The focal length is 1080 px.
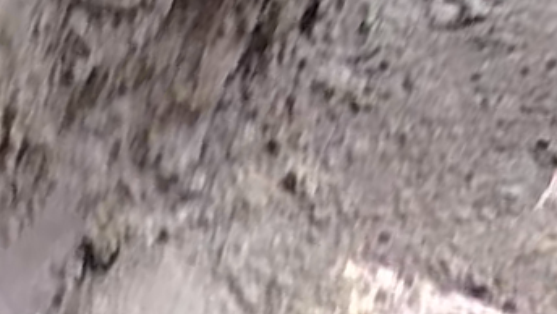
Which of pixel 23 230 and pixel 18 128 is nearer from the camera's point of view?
pixel 18 128

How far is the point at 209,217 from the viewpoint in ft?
3.380

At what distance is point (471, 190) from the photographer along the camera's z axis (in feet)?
3.561

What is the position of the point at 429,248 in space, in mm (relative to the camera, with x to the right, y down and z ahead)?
(144, 87, 1027)

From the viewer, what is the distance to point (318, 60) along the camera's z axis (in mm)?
1195

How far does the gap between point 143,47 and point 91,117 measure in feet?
0.240

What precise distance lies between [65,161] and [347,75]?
1.283ft

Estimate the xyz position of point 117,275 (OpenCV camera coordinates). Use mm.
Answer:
(-151, 112, 1009)

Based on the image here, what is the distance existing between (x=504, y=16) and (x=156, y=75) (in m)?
0.479

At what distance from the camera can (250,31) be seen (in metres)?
1.079

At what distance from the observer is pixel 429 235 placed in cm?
103.9

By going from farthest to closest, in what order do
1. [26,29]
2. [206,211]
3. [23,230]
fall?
[206,211] > [23,230] > [26,29]

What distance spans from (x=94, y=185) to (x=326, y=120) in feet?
0.946

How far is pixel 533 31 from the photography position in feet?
4.044

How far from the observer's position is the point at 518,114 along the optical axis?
1157mm

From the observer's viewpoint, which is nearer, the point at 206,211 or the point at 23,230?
the point at 23,230

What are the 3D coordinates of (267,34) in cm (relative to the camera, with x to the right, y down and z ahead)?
(-1.1, -12.7, 112.6)

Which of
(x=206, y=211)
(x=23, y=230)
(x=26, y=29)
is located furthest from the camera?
(x=206, y=211)

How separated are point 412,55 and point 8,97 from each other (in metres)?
0.559

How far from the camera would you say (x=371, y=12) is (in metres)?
1.248

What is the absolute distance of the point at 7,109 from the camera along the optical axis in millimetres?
779

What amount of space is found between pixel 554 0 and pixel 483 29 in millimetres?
99

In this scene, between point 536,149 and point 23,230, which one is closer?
point 23,230
